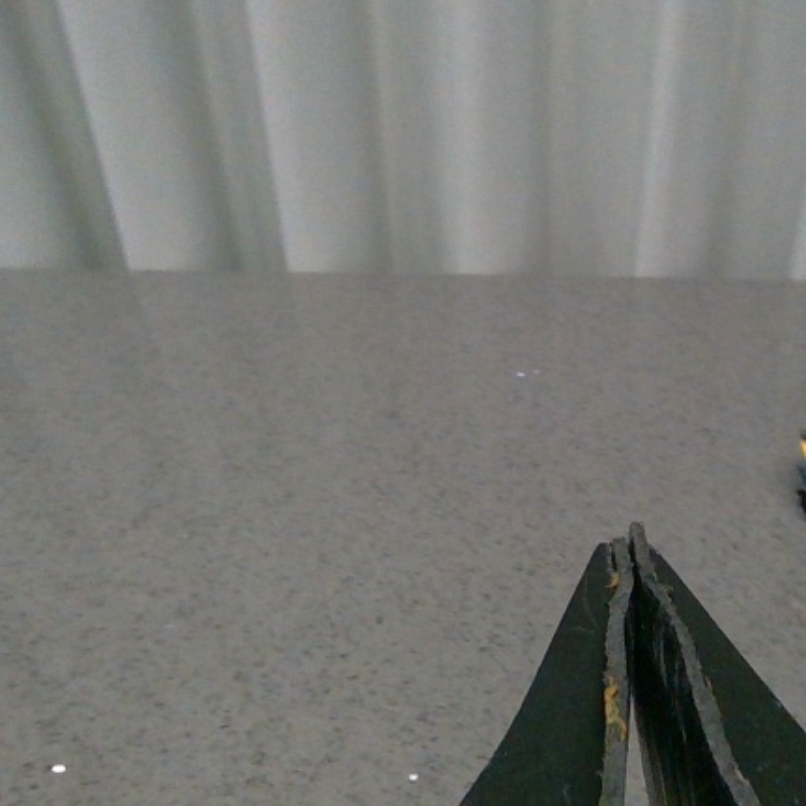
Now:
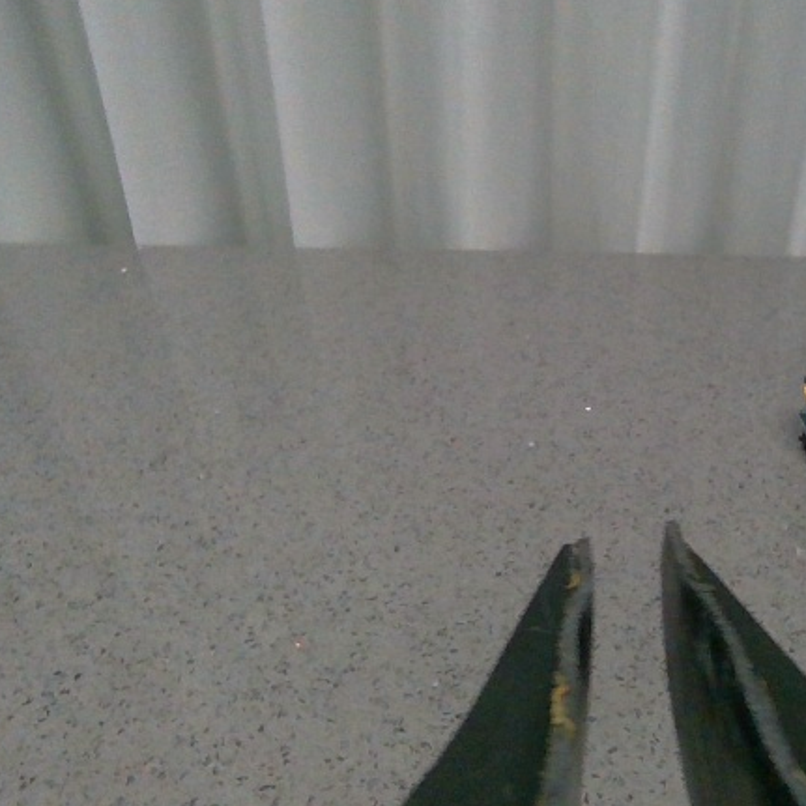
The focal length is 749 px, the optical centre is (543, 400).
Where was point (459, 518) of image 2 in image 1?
[444, 585]
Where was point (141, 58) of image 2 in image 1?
[129, 83]
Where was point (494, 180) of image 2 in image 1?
[490, 203]
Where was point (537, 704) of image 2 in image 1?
on the gripper
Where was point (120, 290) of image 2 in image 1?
[111, 321]
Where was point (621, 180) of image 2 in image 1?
[620, 203]
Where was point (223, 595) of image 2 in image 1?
[201, 675]
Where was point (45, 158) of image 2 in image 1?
[36, 182]
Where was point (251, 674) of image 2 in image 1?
[226, 766]
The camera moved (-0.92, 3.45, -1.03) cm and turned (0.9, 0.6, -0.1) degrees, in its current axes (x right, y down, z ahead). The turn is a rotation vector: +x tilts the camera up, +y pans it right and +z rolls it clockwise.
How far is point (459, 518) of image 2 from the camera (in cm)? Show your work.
Same point in image 1: (444, 585)
Lens distortion: small
Corrected for the turn = (444, 585) rotated by (-0.9, -0.6, 0.1) degrees = (435, 598)
Parallax in y = 598 - 518 = 80 px
Pixels from centre = 598 - 400 = 198 px
Depth = (focal length * move down - pixels from centre * move ahead) / parallax = (749 * 3.45 - 198 * (-1.03)) / 80 = (2584.05 - (-203.94)) / 80 = 2787.99 / 80 = 34.8 cm
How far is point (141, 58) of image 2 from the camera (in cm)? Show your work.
Same point in image 1: (129, 83)
Lens distortion: small
Corrected for the turn = (129, 83) rotated by (-0.9, -0.6, 0.1) degrees = (122, 94)
Parallax in y = 94 - 58 = 36 px
Pixels from centre = 94 - 400 = -306 px
Depth = (focal length * move down - pixels from centre * move ahead) / parallax = (749 * 3.45 - (-306) * (-1.03)) / 36 = (2584.05 - 315.18) / 36 = 2268.87 / 36 = 63.0 cm
